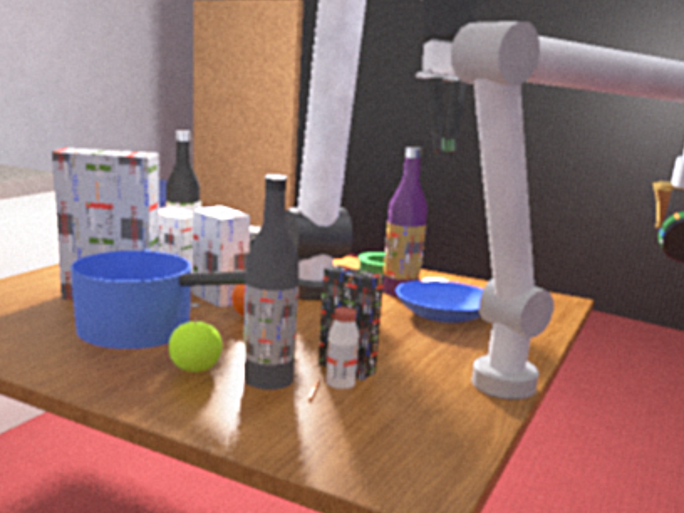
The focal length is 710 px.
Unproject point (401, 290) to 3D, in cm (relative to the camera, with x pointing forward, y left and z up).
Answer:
(141.6, -11.6, -6.9)

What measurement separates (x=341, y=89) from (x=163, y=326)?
0.54m

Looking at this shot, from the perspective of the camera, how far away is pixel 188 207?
156.3 cm

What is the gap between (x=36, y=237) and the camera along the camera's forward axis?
2240 millimetres

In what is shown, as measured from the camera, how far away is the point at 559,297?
1567mm

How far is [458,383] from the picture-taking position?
1.09 m

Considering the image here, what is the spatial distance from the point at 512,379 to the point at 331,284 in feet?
0.97

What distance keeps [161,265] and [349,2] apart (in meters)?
0.57

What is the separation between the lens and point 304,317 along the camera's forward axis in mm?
1328

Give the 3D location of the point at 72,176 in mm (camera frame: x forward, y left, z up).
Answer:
(1273, 491, 146)

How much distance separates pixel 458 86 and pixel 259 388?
1.655 ft

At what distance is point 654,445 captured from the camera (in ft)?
8.23

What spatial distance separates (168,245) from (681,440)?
6.688 feet

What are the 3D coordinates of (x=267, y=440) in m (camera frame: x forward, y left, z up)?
(0.870, 0.093, -0.230)

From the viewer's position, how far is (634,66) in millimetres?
1014

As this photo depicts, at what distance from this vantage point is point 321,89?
1326 millimetres

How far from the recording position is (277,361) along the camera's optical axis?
100.4 cm
